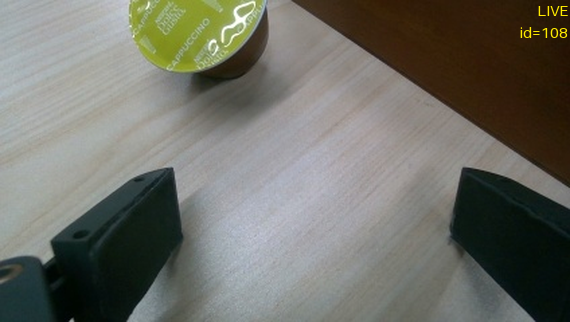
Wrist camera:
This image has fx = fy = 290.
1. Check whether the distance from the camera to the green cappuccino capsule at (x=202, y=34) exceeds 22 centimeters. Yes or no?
No.
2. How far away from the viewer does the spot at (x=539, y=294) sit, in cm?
6.2 centimeters.
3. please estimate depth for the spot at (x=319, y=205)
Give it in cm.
10.5 centimeters.
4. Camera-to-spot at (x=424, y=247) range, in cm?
9.8 centimeters.
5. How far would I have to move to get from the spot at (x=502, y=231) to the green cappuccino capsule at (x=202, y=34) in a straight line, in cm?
10.6 centimeters.
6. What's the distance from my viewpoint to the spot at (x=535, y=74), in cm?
9.1 centimeters.
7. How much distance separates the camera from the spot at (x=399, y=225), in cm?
10.1 centimeters.
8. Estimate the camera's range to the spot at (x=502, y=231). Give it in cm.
7.0 centimeters.
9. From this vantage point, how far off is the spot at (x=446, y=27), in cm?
10.3 centimeters.
